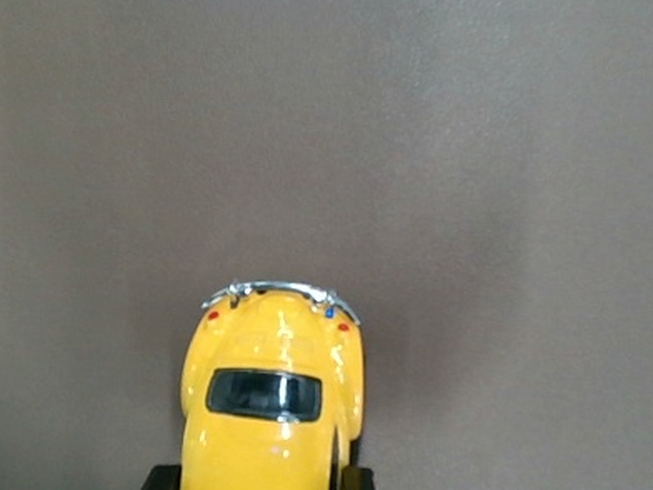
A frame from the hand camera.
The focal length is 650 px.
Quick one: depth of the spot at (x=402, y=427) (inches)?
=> 6.1 inches
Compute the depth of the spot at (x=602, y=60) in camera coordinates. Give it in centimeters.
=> 15.0 centimeters
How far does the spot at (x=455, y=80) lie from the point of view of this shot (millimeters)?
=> 151 millimeters
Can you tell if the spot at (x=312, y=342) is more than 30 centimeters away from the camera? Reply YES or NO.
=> NO
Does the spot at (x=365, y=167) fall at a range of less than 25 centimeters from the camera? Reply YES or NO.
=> YES
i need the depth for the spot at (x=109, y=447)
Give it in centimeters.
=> 15.8 centimeters
